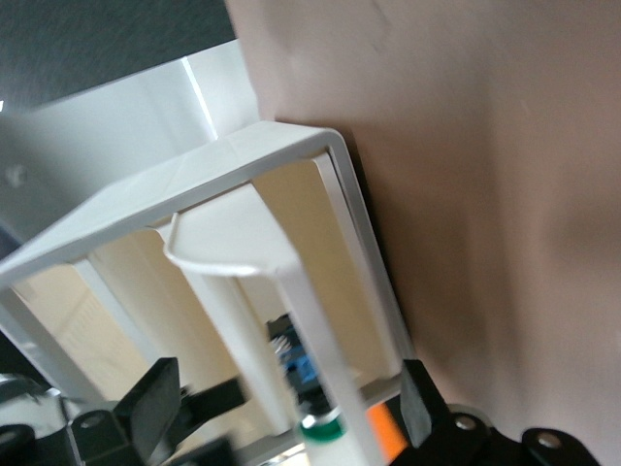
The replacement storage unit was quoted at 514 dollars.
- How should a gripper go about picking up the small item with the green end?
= Reach in slowly and grip it gently by its sides, keeping clear of the white walls around it.
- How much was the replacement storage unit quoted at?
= It was quoted at 514 dollars.
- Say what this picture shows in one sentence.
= It shows a close, tilted view of a white-edged open compartment with a few small items inside, seen past black gripper parts.
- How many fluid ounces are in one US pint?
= 16 fluid ounces
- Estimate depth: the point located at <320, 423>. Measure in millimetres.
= 240
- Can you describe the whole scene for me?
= The view is tilted, with a pale, open, drawer-like compartment with a divider in the middle and a plain brownish surface on the right. A small dark and blue item with a green end sits in the compartment, near something orange. Black gripper parts show along the bottom edge.
